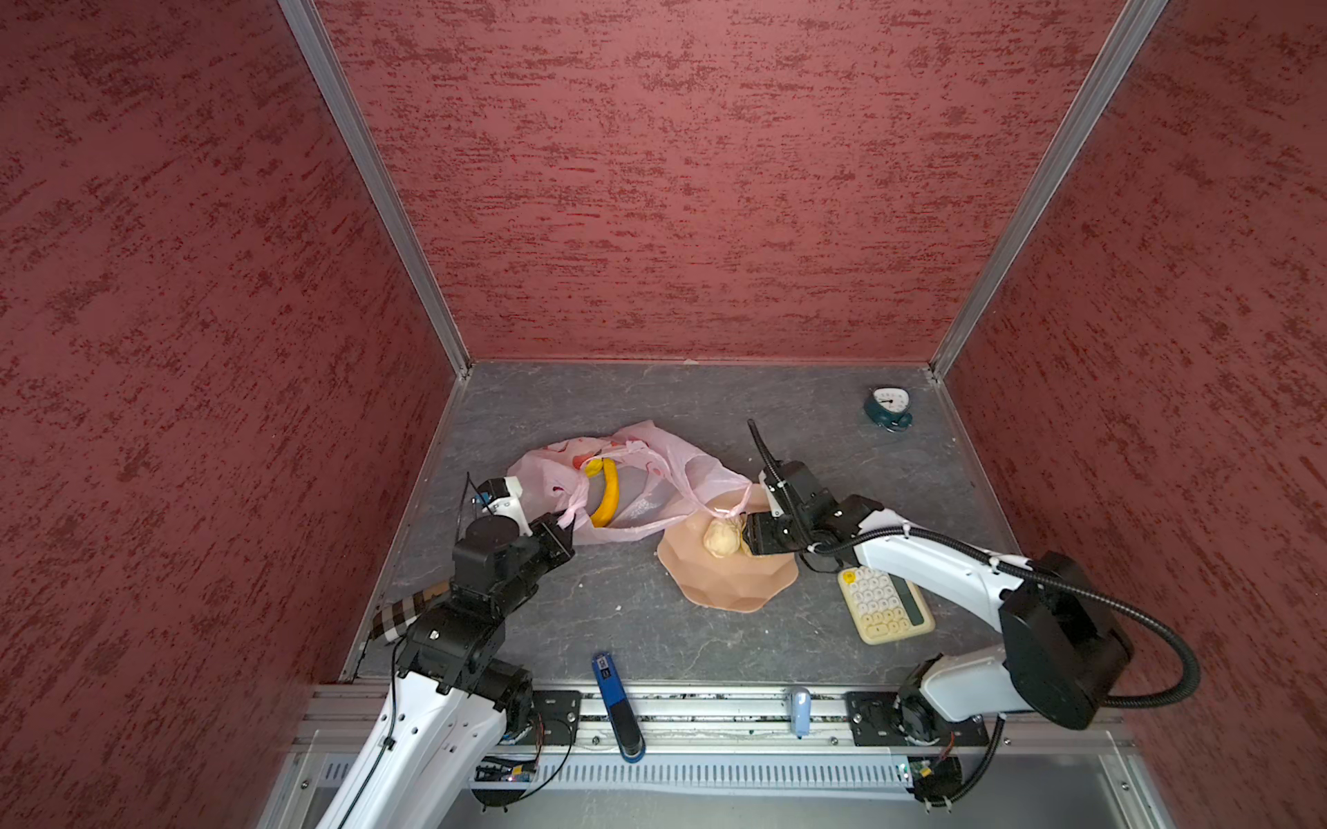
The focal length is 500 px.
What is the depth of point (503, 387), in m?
1.186
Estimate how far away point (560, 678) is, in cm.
79.4
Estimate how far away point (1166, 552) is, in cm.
69.4
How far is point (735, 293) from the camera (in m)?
1.107
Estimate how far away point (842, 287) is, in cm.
109.7
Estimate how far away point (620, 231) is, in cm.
98.8
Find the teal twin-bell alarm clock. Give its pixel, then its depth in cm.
(888, 407), 110.1 cm
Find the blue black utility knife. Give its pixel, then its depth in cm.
(629, 741), 69.4 cm
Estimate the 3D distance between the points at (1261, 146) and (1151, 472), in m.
0.420
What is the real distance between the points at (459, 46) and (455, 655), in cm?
84.6
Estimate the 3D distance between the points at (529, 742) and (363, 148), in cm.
99.1
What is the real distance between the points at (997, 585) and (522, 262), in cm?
97.9
